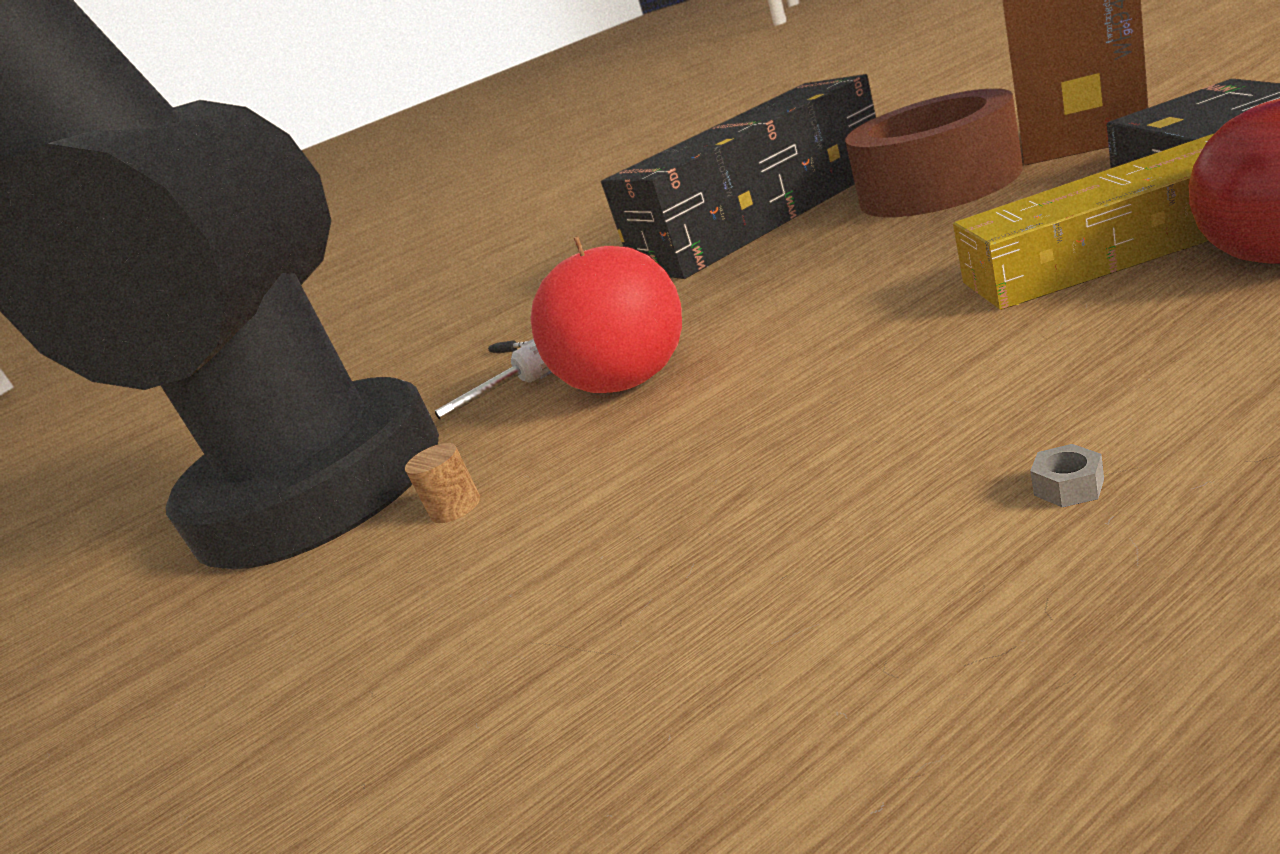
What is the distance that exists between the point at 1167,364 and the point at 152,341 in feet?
1.380

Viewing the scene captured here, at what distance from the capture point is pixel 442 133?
2.397m

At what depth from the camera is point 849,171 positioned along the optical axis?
0.671 m

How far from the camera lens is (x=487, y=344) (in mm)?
630

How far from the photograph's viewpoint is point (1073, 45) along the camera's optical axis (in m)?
0.539

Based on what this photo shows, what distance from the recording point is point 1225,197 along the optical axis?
35.2 centimetres

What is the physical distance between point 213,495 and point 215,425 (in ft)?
0.125

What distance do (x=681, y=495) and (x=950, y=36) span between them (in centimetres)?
98.3

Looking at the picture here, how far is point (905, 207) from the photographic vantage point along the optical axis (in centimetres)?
57.2

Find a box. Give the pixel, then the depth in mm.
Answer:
[740,176], 618 mm

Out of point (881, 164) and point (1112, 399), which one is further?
point (881, 164)

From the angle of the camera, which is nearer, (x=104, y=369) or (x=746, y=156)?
(x=104, y=369)

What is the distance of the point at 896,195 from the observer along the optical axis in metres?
0.571

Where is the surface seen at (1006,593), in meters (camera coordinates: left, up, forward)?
(-0.108, -0.049, 0.259)

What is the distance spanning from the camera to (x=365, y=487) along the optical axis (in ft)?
1.430

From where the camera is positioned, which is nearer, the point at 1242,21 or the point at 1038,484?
the point at 1038,484

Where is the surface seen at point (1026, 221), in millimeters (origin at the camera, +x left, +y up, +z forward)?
(-180, 96, 410)

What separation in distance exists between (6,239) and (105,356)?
60 millimetres
